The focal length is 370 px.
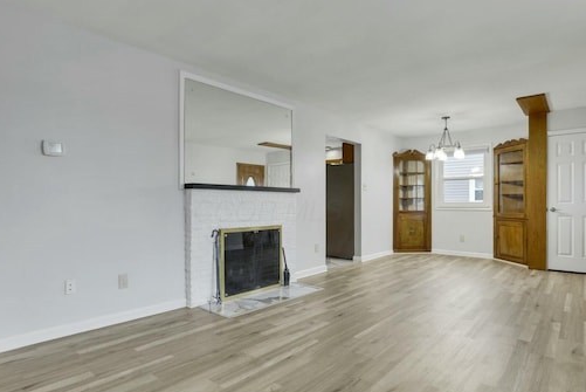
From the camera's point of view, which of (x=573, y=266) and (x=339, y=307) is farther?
(x=573, y=266)

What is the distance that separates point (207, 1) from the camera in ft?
8.69

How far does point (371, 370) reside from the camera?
236 centimetres

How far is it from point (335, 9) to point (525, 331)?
9.73 feet

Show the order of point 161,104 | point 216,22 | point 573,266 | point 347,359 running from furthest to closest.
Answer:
1. point 573,266
2. point 161,104
3. point 216,22
4. point 347,359

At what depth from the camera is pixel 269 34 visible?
3168 millimetres

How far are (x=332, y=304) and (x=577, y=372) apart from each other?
1998 mm

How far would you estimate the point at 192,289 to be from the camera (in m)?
3.66

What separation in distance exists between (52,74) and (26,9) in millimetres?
455

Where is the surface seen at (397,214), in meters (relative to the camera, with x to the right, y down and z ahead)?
(2.13, 0.40, 7.81)

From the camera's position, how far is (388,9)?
2.80 m

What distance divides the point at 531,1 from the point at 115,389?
12.1ft

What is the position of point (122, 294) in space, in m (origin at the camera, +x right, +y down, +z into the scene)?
(-1.53, 0.88, 3.19)

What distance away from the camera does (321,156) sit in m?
5.64

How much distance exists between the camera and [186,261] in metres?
3.69

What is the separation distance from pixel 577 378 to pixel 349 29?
2.87m

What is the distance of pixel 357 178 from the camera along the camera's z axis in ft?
22.2

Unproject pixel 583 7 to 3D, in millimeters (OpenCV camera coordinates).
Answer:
(2062, -1340, 2850)

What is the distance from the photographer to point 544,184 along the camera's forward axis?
5969 mm

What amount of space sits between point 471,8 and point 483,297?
2.98m

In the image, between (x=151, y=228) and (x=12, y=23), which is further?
(x=151, y=228)

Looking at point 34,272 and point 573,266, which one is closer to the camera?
point 34,272

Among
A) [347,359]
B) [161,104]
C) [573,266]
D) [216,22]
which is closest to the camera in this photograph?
[347,359]
